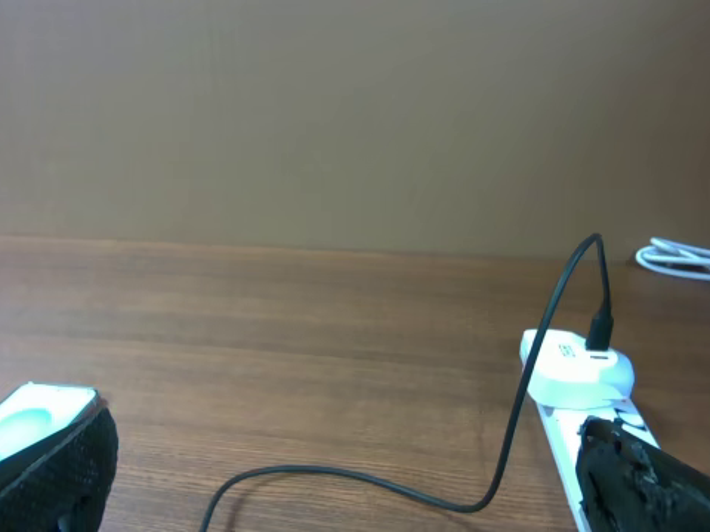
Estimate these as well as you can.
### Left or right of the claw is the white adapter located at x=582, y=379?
right

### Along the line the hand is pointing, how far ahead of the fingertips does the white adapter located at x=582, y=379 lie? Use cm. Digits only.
19.1

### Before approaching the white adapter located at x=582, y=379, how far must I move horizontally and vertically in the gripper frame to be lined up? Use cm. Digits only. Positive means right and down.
[15.6, 13.3]

